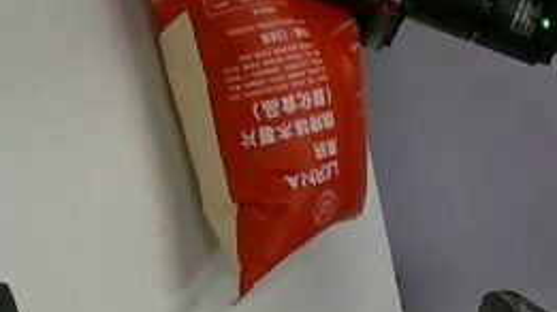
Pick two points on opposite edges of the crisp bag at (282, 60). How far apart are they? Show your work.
Actual size ≈ 13.5 cm
Endpoints: (173, 90), (357, 40)
Apparent size = sqrt((357 - 173)^2 + (90 - 40)^2) = 191 px
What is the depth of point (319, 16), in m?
0.58
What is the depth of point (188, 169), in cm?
59.3
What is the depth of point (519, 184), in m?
0.84
